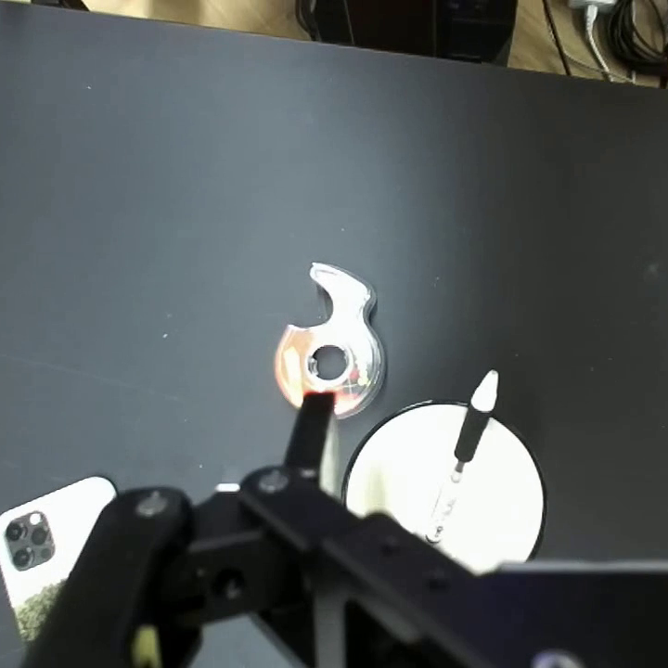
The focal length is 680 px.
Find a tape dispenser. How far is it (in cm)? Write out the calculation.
Location: (346, 344)
Edge pixels: (289, 325), (384, 366)
Apparent size = √((384 − 289)² + (366 − 325)²) = 103 px
Real size ≈ 6.3 cm
Distance from the camera = focal length × real size / apparent size = 680 × 6.3 / 103 = 41.6 cm
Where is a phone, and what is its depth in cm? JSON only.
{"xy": [50, 543], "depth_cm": 40.6}
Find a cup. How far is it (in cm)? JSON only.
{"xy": [508, 487], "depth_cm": 32.3}
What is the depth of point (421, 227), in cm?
43.4
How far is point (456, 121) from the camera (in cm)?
44.5
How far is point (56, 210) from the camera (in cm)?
44.9
